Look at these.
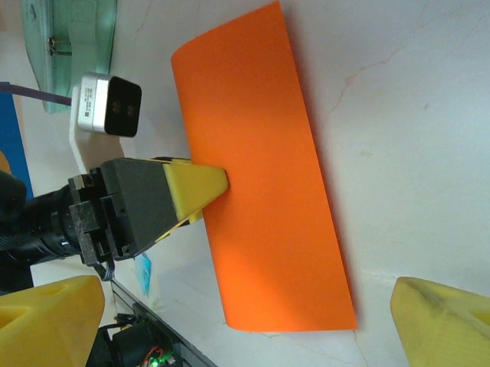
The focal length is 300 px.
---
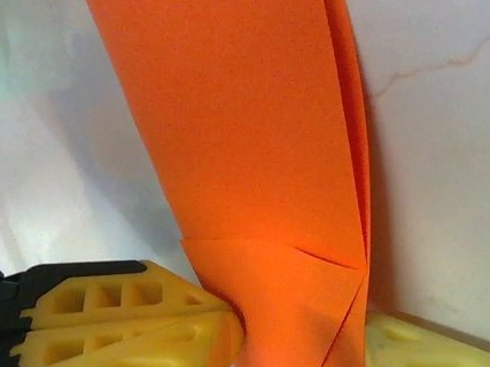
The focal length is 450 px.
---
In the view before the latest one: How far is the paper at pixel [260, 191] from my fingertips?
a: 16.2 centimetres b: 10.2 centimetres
b
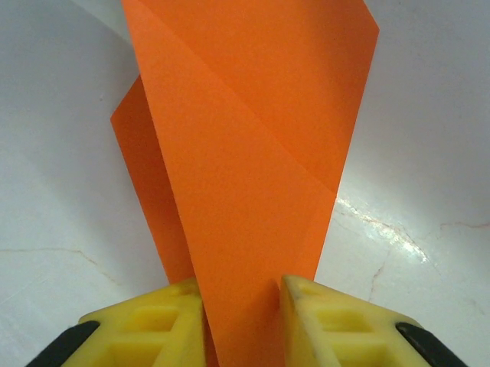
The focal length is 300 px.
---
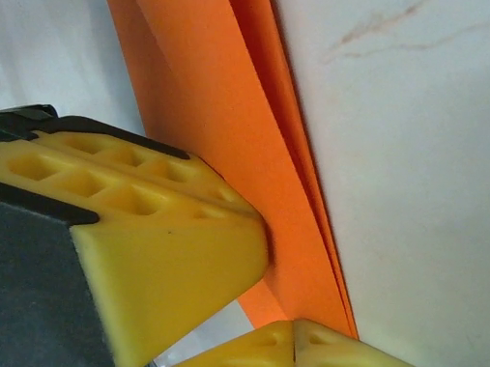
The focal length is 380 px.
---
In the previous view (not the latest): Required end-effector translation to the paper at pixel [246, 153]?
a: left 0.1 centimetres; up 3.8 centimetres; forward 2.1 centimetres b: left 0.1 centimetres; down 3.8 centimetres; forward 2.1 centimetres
a
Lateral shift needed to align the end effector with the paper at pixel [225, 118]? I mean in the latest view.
left 1.7 centimetres
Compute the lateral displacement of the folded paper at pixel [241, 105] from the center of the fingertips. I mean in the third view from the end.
left 1.2 centimetres
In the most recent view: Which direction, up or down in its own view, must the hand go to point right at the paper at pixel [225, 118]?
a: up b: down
a
